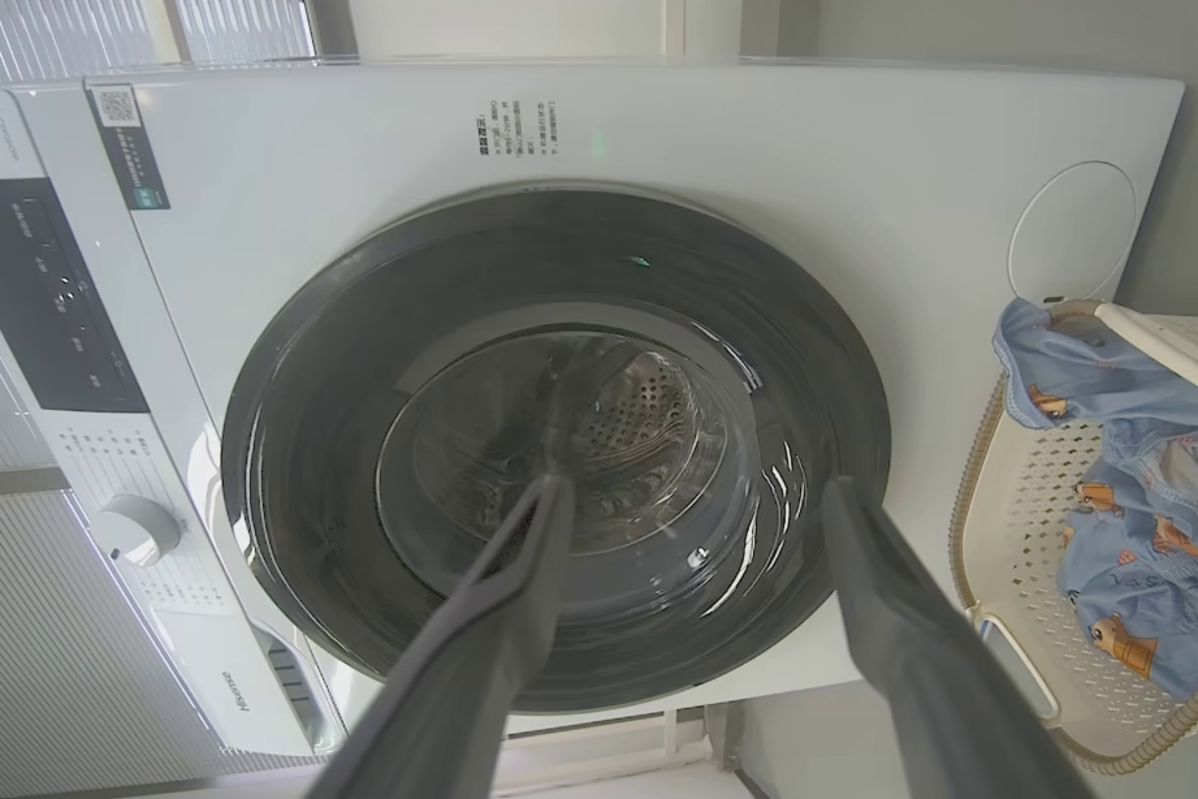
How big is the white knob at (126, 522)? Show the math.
Physical size ≈ 5.2 cm
Edge pixels: (106, 503), (163, 556)
Size in the image = √((163 − 106)² + (556 − 503)²) = 78 px
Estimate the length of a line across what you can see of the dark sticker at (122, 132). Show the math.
Physical size ≈ 6.4 cm
Edge pixels: (107, 86), (147, 209)
Size in the image = √((147 − 107)² + (209 − 86)²) = 129 px
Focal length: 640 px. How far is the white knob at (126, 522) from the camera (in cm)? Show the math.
Distance = focal length × physical size / size in the image = 640 × 5.2 / 78 = 42.7 cm
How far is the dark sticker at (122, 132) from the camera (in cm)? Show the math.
Distance = focal length × physical size / size in the image = 640 × 6.4 / 129 = 31.8 cm
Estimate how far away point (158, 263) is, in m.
0.36
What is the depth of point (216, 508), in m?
0.45
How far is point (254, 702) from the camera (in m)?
0.55
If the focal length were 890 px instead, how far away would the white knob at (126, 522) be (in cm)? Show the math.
Distance = focal length × physical size / size in the image = 890 × 5.2 / 78 = 59.3 cm
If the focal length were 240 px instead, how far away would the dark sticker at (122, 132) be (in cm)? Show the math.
Distance = focal length × physical size / size in the image = 240 × 6.4 / 129 = 11.9 cm
